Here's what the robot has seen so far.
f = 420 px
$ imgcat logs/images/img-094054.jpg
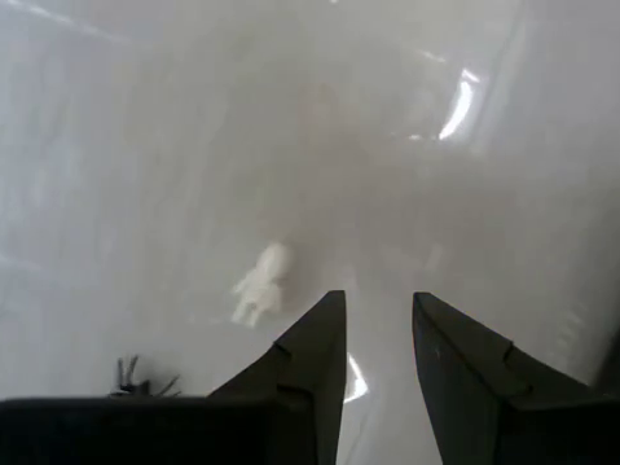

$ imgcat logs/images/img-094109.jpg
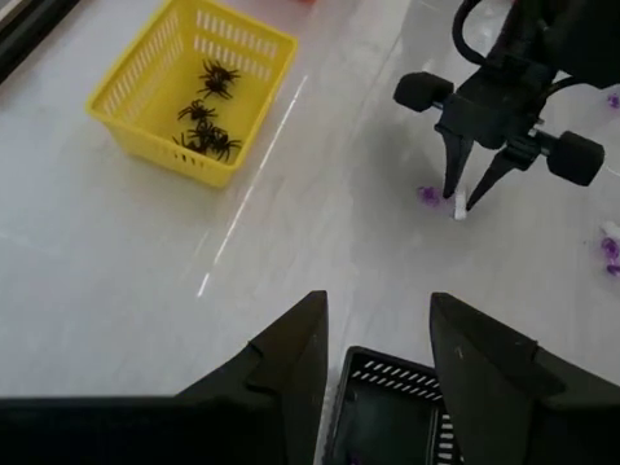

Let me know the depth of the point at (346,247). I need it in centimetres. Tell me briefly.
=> Approximately 36.7 centimetres.
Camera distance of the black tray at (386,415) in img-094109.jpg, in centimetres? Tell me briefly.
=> 31.5 centimetres from the camera.
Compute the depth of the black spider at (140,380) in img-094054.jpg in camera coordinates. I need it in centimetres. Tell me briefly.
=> Roughly 18.8 centimetres.
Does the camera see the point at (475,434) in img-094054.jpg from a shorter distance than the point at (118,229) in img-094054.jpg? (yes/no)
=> Yes
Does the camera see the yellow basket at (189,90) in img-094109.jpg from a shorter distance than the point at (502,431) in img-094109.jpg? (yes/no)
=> No
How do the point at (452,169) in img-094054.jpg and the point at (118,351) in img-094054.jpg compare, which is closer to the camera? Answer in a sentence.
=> That's the point at (452,169) in img-094054.jpg.
